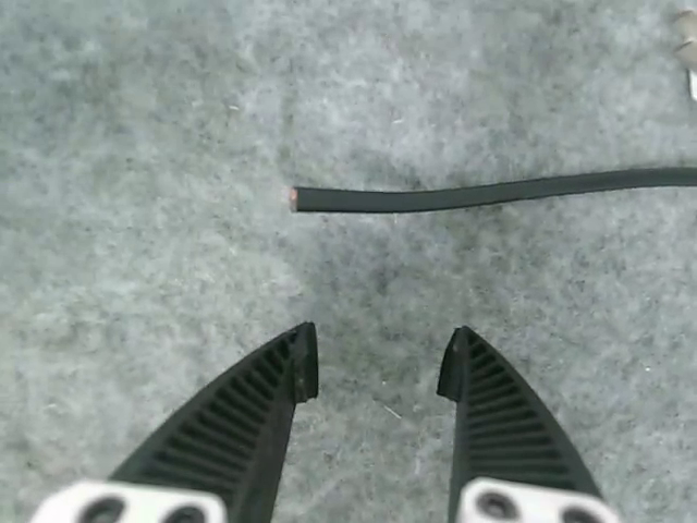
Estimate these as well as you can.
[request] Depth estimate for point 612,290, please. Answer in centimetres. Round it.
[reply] 14 cm.
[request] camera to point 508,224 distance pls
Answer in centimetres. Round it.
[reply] 14 cm.
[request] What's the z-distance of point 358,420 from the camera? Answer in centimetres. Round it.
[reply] 14 cm.
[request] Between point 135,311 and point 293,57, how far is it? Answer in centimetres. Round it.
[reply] 8 cm.
